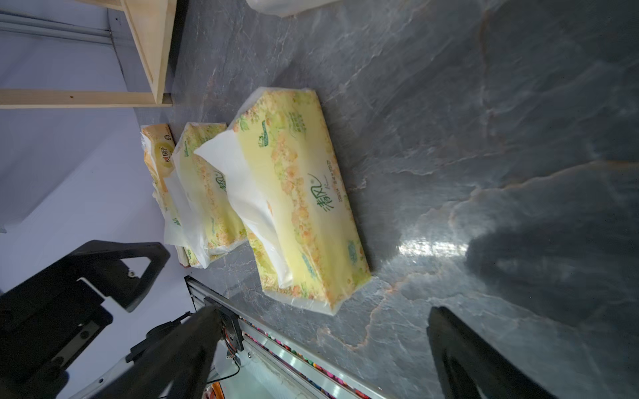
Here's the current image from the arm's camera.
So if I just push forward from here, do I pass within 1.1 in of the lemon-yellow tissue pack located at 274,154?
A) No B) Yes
A
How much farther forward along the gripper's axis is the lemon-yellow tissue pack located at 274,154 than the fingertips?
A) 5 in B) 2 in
B
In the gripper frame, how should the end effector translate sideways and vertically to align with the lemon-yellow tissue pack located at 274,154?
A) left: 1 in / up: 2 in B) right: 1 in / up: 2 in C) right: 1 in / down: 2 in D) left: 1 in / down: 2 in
A
